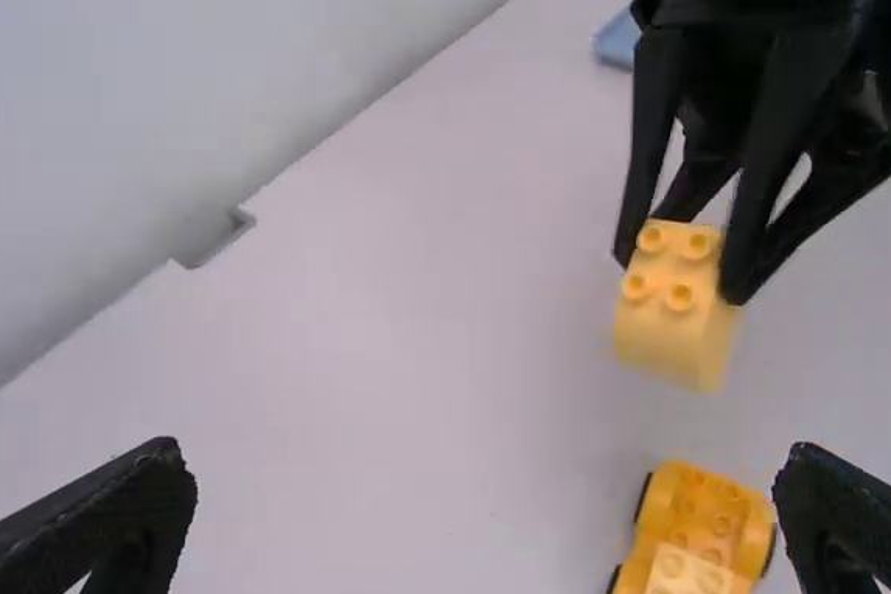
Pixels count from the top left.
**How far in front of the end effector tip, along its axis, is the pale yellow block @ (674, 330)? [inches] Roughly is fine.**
3 inches

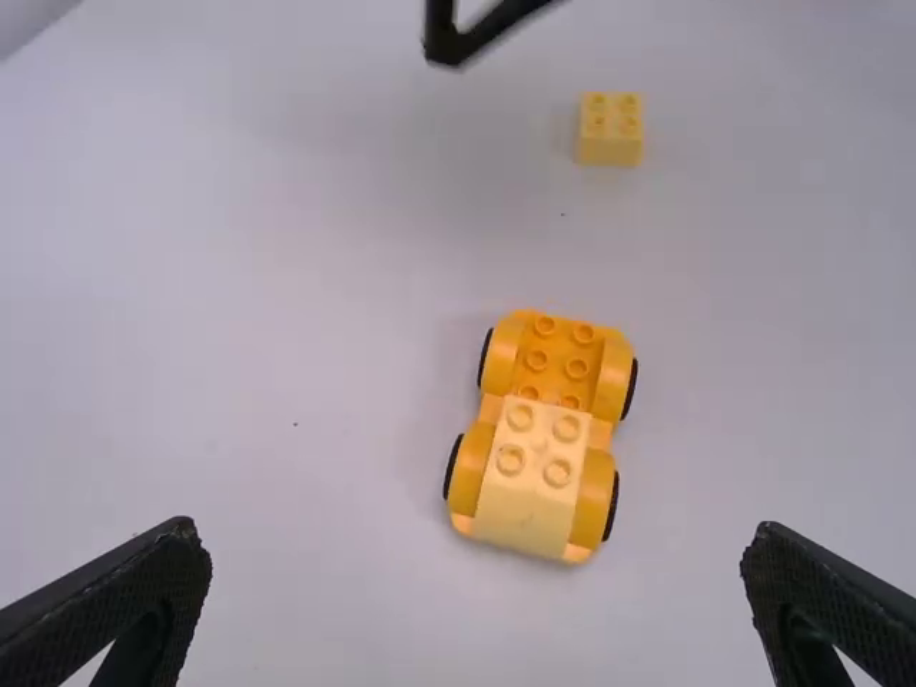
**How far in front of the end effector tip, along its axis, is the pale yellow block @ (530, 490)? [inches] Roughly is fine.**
3 inches

